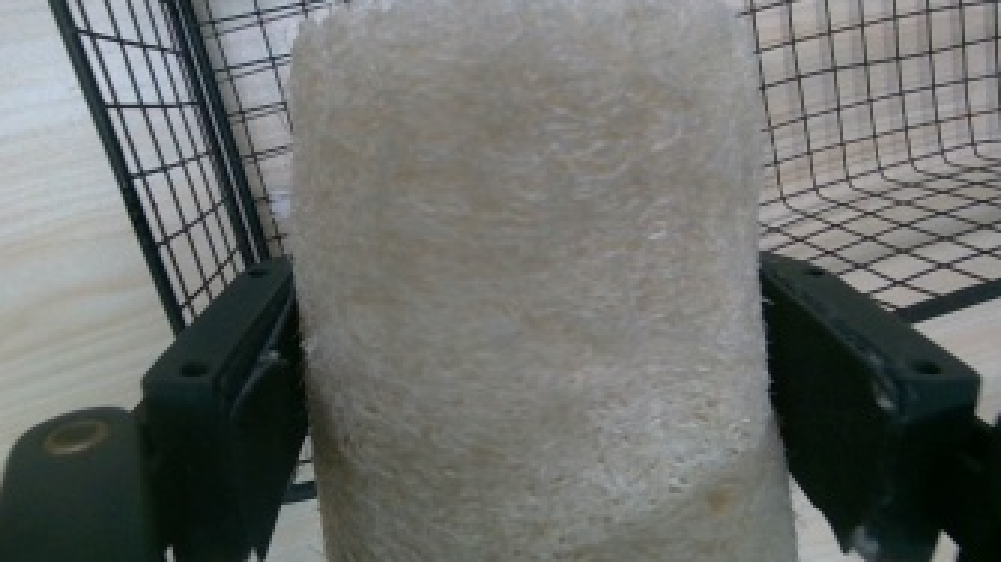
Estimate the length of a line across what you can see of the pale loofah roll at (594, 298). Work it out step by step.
Real size ~ 5.3 cm
Opposite edges: (306, 323), (756, 285)
Apparent size = sqrt((756 - 306)**2 + (323 - 285)**2) = 452 px
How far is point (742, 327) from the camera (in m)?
0.073
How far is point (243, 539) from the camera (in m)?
0.069
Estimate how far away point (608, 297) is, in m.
0.067
